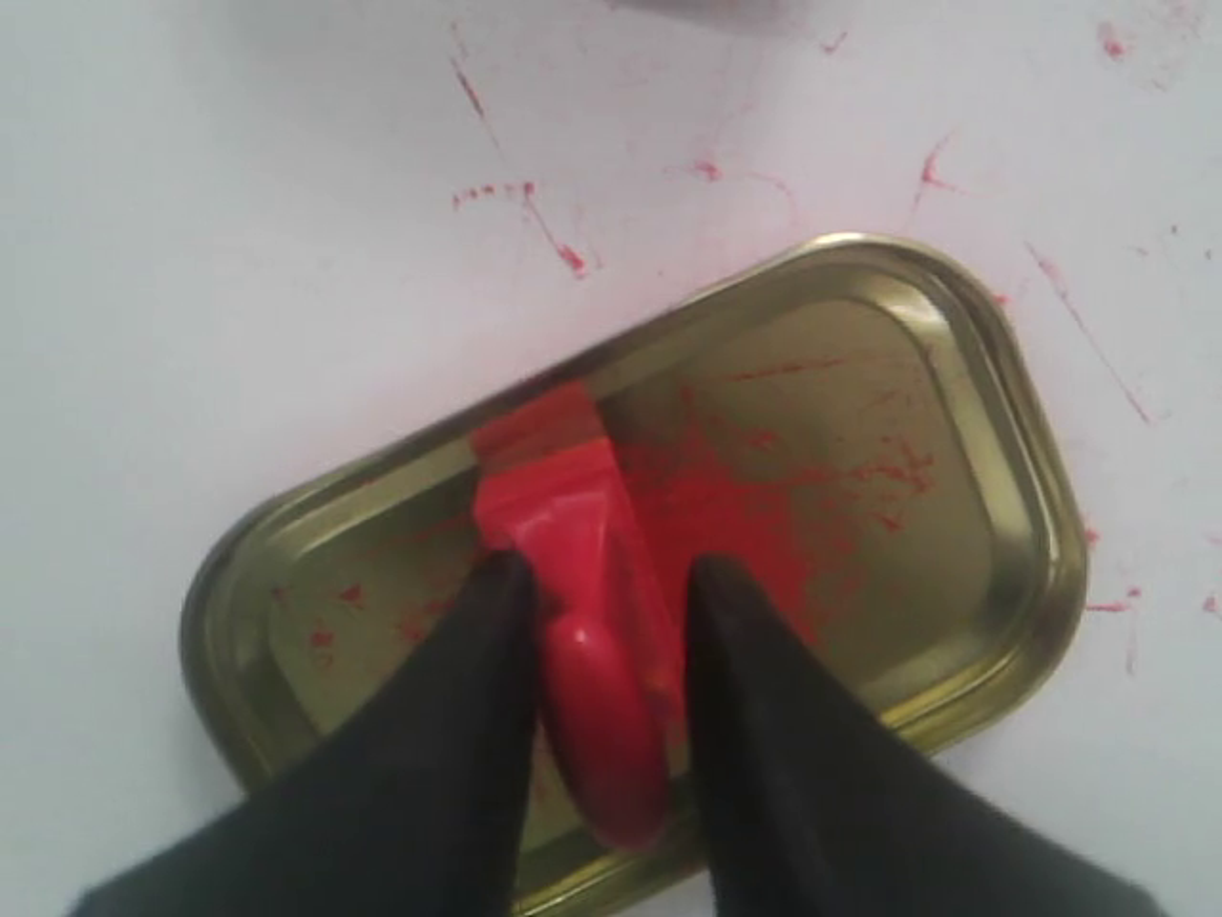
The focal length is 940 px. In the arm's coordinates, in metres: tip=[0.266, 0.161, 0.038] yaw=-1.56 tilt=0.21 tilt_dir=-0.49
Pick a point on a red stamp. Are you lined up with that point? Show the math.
Red stamp: pixel (564, 516)
Going straight down, the gripper lands at: (604, 668)
Gap right in the picture ≈ -0.005 m
Gap up in the picture ≈ 0.018 m
Picture right, in the arm's axes = (cos(yaw), sin(yaw)) = (cos(-1.56), sin(-1.56)) = (0.011, -1.000)
Picture up, in the arm's axes = (-sin(yaw), cos(yaw)) = (1.000, 0.011)
Move = gap right × picture right + gap up × picture up = -0.005 × (0.011, -1.000) + 0.018 × (1.000, 0.011) = (0.018, 0.005) m
New position = tip + move = (0.266, 0.161) + (0.018, 0.005) = (0.284, 0.166) m
Length of the move = √(0.018² + 0.005²) = 0.019 m
Lined up (within 0.02 m)? 0.019 < 0.02, so yes
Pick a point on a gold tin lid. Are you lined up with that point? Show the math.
Gold tin lid: pixel (917, 438)
Going straight down, the gripper lands at: (604, 668)
Gap right in the picture ≈ 0.056 m
Gap up in the picture ≈ 0.023 m
Picture right, in the arm's axes = (cos(yaw), sin(yaw)) = (cos(-1.56), sin(-1.56)) = (0.011, -1.000)
Picture up, in the arm's axes = (-sin(yaw), cos(yaw)) = (1.000, 0.011)
Move = gap right × picture right + gap up × picture up = 0.056 × (0.011, -1.000) + 0.023 × (1.000, 0.011) = (0.024, -0.056) m
New position = tip + move = (0.266, 0.161) + (0.024, -0.056) = (0.290, 0.105) m
Length of the move = √(0.024² + (-0.056)²) = 0.061 m
Lined up (within 0.02 m)? 0.061 ≥ 0.02, so no
